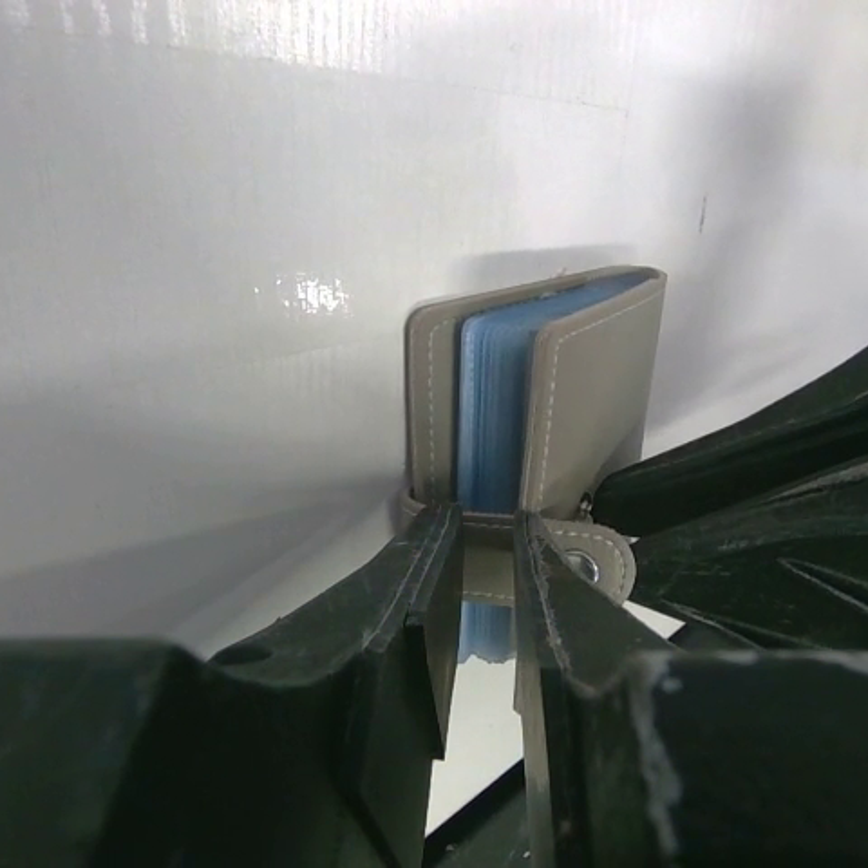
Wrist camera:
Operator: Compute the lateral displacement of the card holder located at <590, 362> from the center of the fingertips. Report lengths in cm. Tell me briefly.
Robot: Approximately 2.3 cm right.
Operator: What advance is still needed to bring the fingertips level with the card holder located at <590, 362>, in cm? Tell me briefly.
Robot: About 3.0 cm, forward only.
